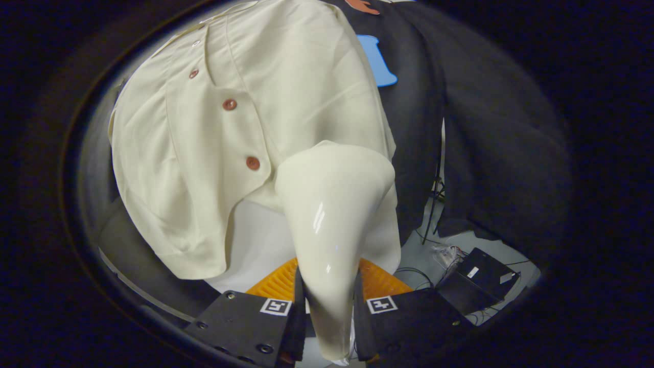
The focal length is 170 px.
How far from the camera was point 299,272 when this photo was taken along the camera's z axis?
0.107 meters

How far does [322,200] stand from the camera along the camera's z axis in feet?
0.348

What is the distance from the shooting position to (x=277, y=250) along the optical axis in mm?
194

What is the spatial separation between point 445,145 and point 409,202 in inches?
15.23

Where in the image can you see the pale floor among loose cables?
(418, 257)

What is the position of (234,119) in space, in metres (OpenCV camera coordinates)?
(-0.096, -0.081, 0.133)

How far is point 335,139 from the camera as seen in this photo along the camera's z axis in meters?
0.166

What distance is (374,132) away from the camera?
0.568ft

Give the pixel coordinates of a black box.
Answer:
(480, 278)

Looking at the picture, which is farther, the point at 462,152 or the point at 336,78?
the point at 462,152

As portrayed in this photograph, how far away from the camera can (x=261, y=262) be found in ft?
0.627

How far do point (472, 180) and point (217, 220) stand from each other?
993 millimetres

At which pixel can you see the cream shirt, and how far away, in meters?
[245,118], 0.137 meters

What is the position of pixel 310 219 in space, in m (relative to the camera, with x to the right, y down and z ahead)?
(-0.013, 0.021, 0.105)

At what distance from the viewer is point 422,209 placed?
860mm

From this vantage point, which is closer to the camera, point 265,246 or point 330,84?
point 330,84

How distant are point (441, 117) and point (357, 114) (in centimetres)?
68.6

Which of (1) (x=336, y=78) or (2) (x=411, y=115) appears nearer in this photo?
(1) (x=336, y=78)

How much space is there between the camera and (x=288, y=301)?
0.065m

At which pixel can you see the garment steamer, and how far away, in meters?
[332,215], 0.103 meters

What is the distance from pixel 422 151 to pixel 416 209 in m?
0.387
